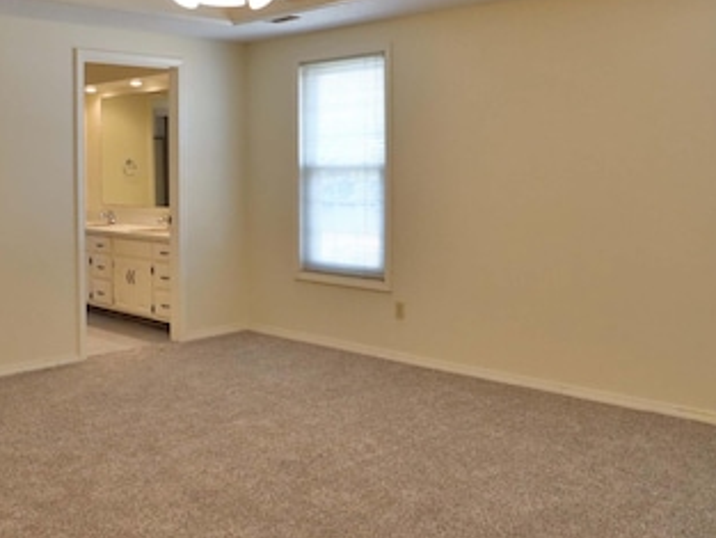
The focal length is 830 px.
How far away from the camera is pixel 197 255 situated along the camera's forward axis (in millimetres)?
6228

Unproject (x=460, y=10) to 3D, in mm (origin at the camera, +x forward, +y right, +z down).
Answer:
(5033, 632, -1594)

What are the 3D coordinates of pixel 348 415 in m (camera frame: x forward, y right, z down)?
(4.36, -0.05, 0.74)

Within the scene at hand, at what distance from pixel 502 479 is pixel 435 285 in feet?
6.67

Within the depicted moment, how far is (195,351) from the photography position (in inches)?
229

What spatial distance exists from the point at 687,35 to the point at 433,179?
1.75 metres

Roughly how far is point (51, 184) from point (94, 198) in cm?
287

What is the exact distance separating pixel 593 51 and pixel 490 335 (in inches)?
69.9

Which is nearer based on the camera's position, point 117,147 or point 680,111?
point 680,111

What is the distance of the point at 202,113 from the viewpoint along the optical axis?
614 cm

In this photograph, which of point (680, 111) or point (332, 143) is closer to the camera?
point (680, 111)

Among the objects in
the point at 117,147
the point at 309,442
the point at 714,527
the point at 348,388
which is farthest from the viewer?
the point at 117,147

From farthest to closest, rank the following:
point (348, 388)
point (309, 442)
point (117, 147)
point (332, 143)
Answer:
point (117, 147), point (332, 143), point (348, 388), point (309, 442)

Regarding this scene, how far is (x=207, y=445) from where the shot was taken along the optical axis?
3.89 m

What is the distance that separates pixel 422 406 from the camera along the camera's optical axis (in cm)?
454

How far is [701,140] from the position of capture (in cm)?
421

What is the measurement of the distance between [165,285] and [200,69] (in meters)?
1.66

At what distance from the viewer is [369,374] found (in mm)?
5209

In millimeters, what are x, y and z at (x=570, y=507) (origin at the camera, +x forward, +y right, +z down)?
(3235, 787, 875)

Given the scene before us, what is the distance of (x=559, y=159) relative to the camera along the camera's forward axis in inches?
186

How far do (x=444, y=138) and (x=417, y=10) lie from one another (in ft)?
2.69

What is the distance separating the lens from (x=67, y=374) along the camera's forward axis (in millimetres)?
5220

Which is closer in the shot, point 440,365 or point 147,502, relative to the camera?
point 147,502
